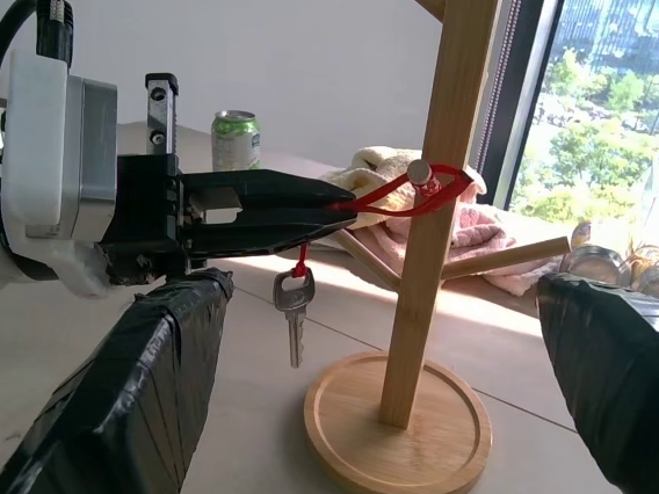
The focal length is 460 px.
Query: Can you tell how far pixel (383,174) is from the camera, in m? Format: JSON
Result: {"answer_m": 0.50}
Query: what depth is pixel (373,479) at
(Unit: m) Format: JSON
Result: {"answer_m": 0.25}
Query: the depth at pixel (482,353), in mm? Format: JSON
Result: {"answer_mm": 376}
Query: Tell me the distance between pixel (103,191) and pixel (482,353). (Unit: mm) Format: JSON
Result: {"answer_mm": 326}
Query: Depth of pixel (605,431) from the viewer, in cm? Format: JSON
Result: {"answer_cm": 7}
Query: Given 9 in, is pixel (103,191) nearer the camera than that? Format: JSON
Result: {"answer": true}
